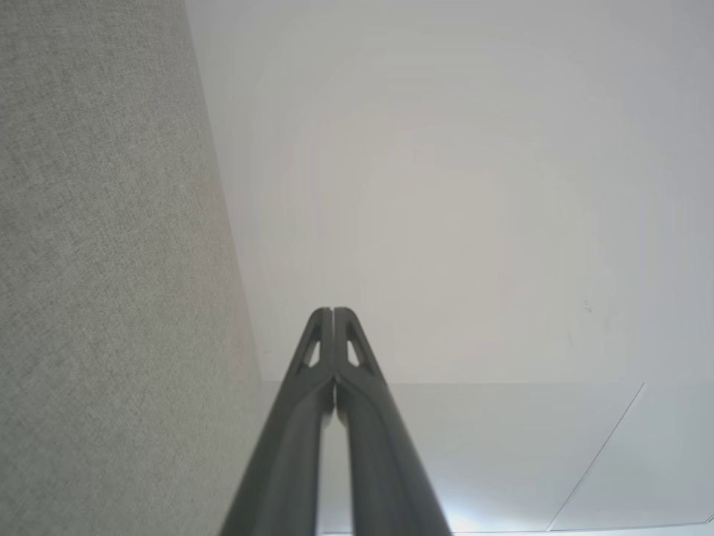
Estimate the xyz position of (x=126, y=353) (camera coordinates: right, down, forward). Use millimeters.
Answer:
(-134, 50, 205)

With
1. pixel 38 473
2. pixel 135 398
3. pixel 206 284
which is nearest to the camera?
pixel 38 473

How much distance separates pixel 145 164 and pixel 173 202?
3.9 centimetres

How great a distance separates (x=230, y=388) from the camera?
1.209ft

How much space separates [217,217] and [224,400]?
17.8 centimetres

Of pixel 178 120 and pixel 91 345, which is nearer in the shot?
pixel 91 345

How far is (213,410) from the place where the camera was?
32.1cm

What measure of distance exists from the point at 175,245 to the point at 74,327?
10.4cm

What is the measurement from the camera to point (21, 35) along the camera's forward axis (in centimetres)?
13.7

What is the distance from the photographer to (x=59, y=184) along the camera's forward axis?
0.16 meters

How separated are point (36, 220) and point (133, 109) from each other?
10.4cm

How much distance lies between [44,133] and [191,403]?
0.691 feet

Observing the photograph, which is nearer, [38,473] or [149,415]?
[38,473]

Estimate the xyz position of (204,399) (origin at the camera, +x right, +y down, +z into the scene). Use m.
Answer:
(-0.127, 0.110, 0.302)

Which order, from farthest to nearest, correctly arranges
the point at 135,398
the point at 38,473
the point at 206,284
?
the point at 206,284
the point at 135,398
the point at 38,473

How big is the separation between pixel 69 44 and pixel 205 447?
11.60 inches

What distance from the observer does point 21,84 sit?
0.14 meters

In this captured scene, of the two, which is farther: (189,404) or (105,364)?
(189,404)

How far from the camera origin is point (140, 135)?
222 millimetres

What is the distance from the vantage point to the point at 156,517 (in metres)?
0.23

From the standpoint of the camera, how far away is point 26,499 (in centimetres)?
14.3

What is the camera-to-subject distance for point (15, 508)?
0.454ft

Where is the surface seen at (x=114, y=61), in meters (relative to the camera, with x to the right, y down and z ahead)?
(-0.141, -0.120, 0.199)
